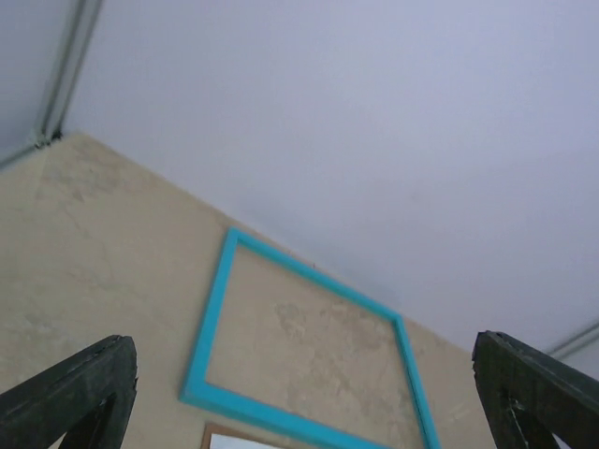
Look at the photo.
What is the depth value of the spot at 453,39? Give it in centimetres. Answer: 54.2cm from the camera.
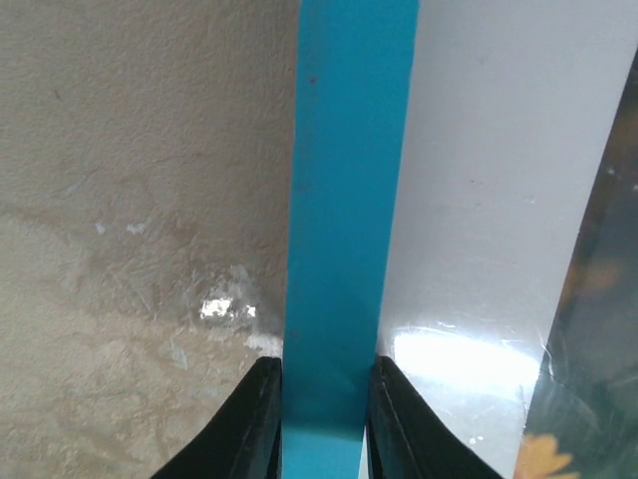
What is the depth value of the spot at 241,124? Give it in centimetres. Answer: 9.2cm from the camera.
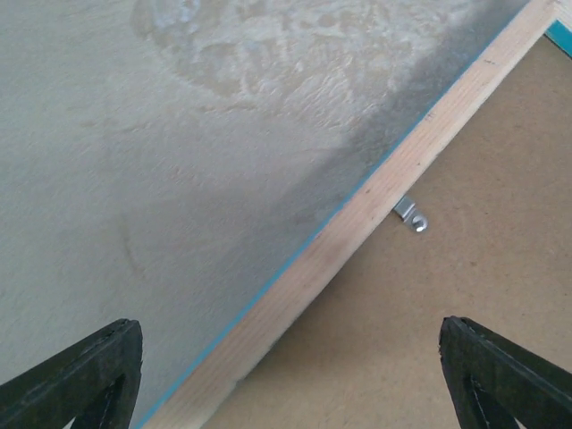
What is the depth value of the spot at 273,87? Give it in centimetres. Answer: 15.1cm from the camera.
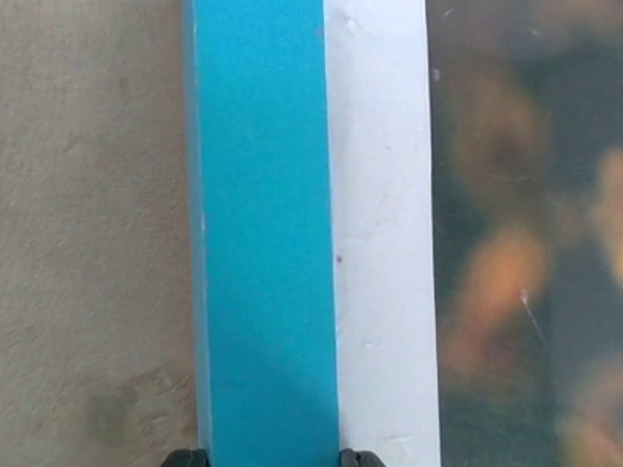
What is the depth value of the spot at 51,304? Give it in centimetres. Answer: 10.4cm from the camera.
